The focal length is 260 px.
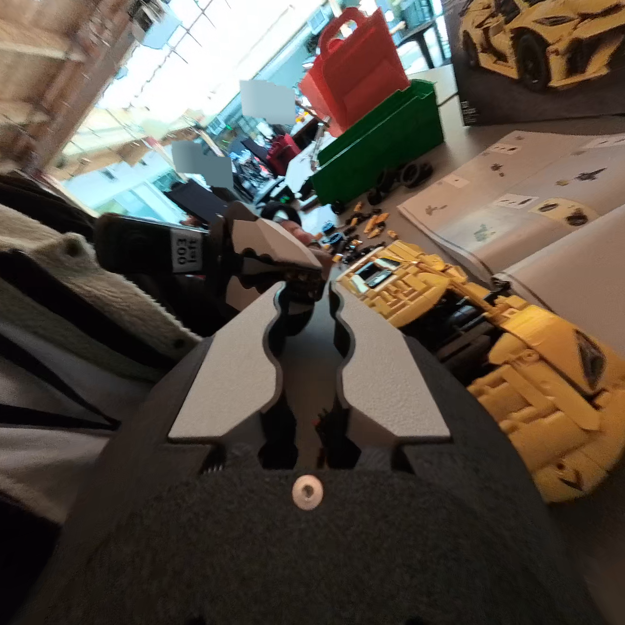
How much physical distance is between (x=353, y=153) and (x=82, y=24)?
5870 mm

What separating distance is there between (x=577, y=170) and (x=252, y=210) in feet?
1.067

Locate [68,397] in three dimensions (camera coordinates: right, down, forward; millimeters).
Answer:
(-241, 84, 259)

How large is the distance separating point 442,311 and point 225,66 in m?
6.684

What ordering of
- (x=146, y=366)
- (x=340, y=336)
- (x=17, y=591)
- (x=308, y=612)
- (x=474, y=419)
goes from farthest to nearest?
(x=146, y=366), (x=17, y=591), (x=340, y=336), (x=474, y=419), (x=308, y=612)

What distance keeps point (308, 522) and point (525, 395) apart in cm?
15.5

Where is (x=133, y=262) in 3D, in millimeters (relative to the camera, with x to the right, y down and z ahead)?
(-143, -40, 210)

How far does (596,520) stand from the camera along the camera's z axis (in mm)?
129

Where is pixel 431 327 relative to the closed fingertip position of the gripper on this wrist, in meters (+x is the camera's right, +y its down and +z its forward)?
(0.097, 0.027, 0.058)

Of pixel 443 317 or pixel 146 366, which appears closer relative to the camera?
pixel 443 317

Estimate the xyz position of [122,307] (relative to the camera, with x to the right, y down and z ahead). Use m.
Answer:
(-0.203, -0.006, 0.279)

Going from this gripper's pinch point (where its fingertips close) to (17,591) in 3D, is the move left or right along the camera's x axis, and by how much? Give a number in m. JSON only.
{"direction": "left", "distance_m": 0.220}

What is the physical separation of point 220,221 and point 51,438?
249 mm

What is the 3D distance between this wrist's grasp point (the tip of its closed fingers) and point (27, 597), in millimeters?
320

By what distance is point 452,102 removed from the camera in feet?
2.122

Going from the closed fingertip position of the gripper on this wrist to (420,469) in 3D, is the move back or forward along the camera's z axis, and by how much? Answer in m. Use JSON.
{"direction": "back", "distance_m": 0.095}

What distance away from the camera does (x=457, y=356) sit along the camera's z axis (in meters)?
0.180

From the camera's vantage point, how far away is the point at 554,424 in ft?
0.434

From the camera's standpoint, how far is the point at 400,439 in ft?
0.206

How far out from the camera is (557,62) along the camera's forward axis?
314mm

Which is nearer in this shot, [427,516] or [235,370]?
[427,516]

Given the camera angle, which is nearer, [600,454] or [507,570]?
[507,570]

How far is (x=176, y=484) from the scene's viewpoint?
5.4 cm

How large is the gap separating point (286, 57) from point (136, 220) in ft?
20.811

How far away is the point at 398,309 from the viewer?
0.679 ft

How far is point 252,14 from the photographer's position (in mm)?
4422

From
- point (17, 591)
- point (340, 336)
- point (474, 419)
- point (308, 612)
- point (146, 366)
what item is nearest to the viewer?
point (308, 612)
